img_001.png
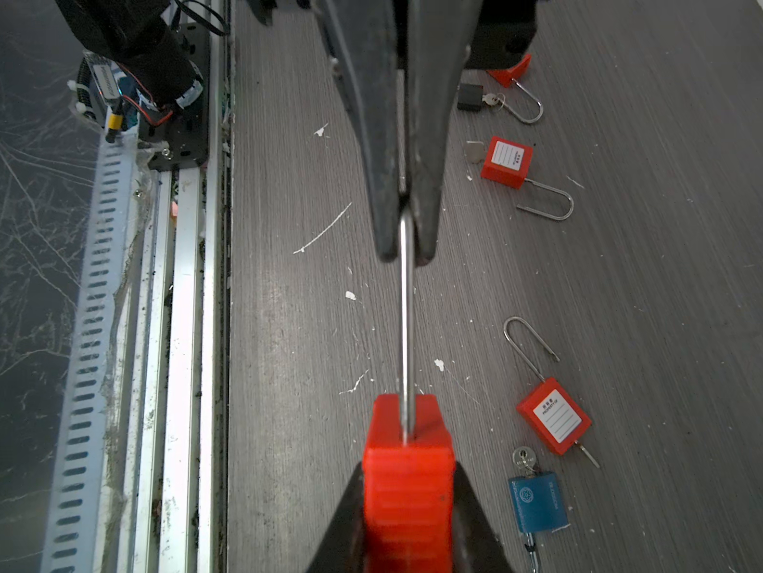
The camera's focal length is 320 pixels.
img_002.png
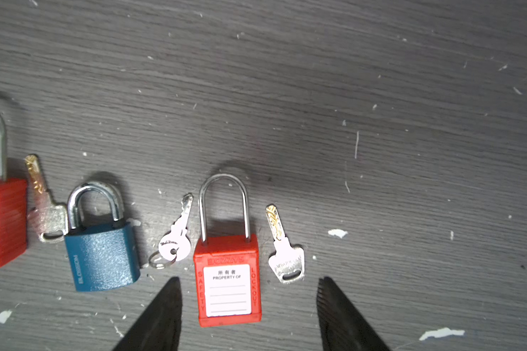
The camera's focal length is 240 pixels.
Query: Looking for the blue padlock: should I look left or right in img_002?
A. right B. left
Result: B.
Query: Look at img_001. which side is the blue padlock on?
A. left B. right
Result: B.
